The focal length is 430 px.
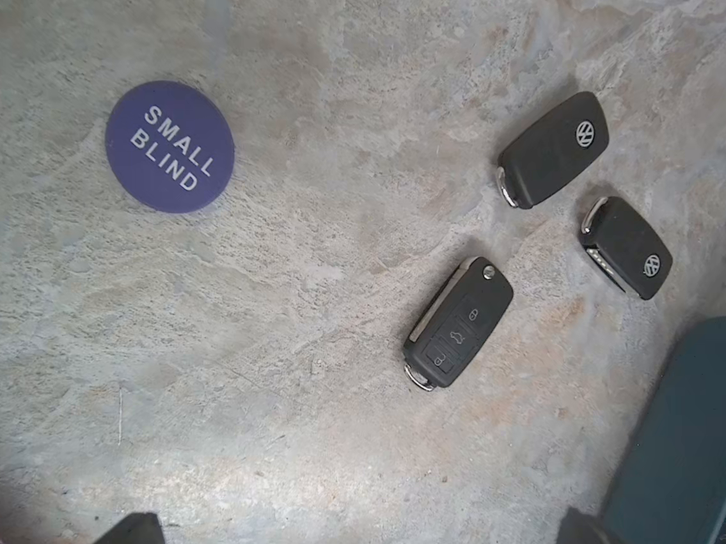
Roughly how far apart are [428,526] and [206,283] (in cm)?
17.4

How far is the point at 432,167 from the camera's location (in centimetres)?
21.2

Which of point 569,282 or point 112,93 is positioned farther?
point 569,282

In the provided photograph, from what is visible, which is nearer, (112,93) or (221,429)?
(112,93)

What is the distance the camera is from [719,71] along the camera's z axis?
0.884ft

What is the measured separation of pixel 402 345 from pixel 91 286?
0.139 metres

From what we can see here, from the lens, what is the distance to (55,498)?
173 millimetres

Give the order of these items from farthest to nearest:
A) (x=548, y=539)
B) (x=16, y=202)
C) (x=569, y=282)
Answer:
(x=548, y=539)
(x=569, y=282)
(x=16, y=202)

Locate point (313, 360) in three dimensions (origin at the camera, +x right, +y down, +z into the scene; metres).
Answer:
(-0.024, 0.040, 0.203)

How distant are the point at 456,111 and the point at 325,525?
205 millimetres

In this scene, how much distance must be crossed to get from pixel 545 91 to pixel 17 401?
27.5 cm

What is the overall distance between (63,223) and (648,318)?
12.71 inches

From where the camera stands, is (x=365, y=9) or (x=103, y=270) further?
(x=365, y=9)

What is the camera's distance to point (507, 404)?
0.247 metres

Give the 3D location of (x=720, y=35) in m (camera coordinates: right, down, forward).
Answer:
(0.219, -0.135, 0.266)

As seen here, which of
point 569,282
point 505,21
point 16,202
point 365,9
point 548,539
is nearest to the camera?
point 16,202

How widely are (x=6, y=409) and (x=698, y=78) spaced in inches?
15.34

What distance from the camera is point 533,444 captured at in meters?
0.257

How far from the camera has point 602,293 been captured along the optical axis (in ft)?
0.856

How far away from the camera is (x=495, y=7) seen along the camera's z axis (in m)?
0.213

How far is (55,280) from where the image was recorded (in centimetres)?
16.4

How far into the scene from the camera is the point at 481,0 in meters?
0.210

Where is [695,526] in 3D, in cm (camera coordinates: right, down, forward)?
(18.1, 13.0, 23.0)
